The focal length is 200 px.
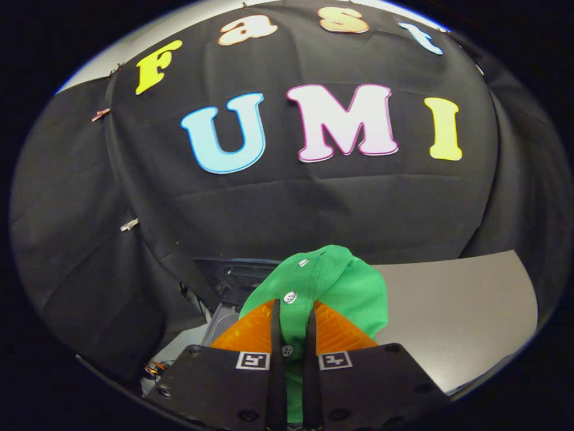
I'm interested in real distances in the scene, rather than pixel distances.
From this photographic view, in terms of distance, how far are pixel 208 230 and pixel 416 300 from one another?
80.1 cm

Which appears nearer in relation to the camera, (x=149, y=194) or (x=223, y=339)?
(x=223, y=339)

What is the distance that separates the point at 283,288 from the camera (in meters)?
0.144

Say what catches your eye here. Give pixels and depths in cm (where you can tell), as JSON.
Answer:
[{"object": "green garment", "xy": [327, 287], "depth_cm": 13.5}, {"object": "bare grey tabletop", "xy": [459, 311]}, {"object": "washing machine", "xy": [234, 281], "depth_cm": 44.1}, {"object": "hanging black cloth", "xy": [106, 287]}]

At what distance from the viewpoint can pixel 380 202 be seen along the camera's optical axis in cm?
67.4

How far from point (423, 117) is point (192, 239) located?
113.4cm

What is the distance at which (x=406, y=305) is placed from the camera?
8.67 inches

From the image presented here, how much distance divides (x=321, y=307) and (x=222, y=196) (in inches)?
26.85

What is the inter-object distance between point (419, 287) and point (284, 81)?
717 mm

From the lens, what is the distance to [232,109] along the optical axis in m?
0.556

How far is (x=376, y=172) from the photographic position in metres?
0.623

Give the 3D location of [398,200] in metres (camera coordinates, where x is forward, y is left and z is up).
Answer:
(0.662, -0.425, 0.069)

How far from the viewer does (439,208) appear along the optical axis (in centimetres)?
64.2

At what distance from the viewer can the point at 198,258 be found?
0.428 m

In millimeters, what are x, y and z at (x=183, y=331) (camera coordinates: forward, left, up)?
(1091, 814, -1009)

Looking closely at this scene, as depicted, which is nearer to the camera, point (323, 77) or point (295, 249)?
point (323, 77)

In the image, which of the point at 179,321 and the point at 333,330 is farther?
the point at 179,321

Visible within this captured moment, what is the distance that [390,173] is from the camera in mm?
618
